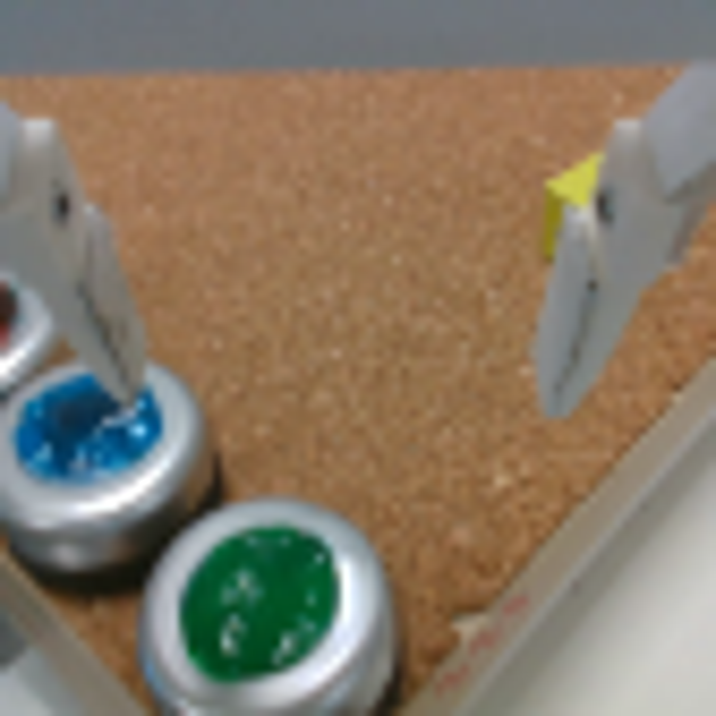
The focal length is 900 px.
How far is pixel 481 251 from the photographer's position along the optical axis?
37.5cm

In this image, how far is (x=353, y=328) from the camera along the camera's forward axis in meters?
0.350

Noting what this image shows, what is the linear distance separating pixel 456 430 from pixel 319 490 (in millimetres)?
52

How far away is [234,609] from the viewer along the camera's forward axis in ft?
0.741

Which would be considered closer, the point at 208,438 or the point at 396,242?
the point at 208,438

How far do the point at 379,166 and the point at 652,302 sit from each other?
14.4cm

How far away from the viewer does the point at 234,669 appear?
0.722 feet

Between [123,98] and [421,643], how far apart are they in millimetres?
337

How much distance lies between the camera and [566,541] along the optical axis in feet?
0.928

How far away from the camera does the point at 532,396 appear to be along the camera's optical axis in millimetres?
320

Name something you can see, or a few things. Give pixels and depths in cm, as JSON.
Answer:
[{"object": "green button", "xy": [277, 600], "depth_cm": 22.7}, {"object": "blue button", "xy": [89, 447], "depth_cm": 27.2}]

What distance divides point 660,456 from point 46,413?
205 mm

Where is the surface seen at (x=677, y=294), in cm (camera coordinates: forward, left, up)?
(34.8, -12.0, 2.5)

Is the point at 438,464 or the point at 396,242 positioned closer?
the point at 438,464

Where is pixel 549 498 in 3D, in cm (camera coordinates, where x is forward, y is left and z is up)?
(28.9, -5.9, -4.5)

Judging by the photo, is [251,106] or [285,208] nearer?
[285,208]

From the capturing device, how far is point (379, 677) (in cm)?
23.3

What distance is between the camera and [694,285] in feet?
1.152
